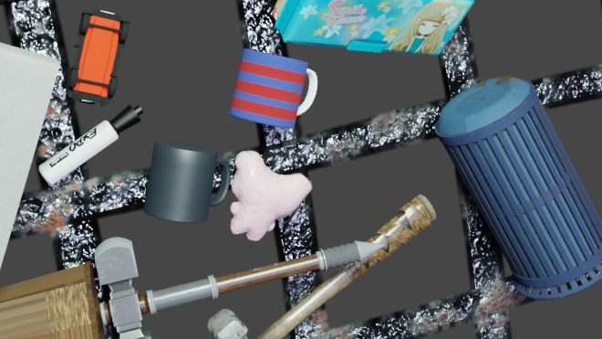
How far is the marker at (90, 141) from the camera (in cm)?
91.0
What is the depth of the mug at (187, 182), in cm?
93.3
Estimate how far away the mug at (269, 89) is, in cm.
95.5
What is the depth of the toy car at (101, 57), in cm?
89.2
